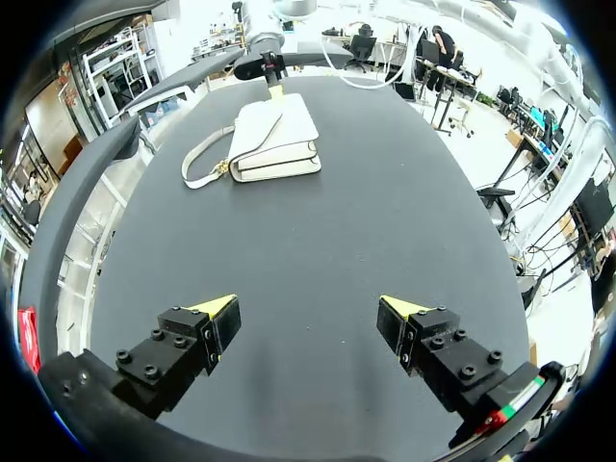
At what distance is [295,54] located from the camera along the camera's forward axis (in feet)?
3.34

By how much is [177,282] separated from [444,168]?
48.5cm

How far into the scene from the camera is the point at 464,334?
0.177 ft

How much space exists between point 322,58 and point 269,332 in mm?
1561

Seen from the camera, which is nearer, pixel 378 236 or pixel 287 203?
pixel 378 236

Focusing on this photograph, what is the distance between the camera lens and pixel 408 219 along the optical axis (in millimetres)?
260

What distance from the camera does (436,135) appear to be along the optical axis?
1.292ft

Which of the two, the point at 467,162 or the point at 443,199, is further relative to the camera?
the point at 467,162

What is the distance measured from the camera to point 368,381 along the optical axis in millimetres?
157

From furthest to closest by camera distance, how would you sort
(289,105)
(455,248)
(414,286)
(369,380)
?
(289,105)
(455,248)
(414,286)
(369,380)

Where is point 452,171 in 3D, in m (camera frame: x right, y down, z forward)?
(0.289, -0.114, 0.320)

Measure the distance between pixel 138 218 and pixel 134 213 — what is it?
2.8 cm

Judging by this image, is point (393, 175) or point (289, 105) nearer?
point (393, 175)

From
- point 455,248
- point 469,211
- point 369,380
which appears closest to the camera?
point 369,380

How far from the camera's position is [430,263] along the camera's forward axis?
0.735ft

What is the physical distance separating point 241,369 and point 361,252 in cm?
19.0

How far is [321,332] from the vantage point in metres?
0.19

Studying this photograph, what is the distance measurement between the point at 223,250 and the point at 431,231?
0.28 meters

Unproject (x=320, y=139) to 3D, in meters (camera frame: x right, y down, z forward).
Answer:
(0.025, -0.173, 0.365)

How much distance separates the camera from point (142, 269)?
22.6 cm

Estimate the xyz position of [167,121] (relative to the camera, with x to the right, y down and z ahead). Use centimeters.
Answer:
(-219.6, -168.7, 230.9)

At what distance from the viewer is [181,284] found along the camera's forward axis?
0.22 metres

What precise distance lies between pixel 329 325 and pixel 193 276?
6.79 inches
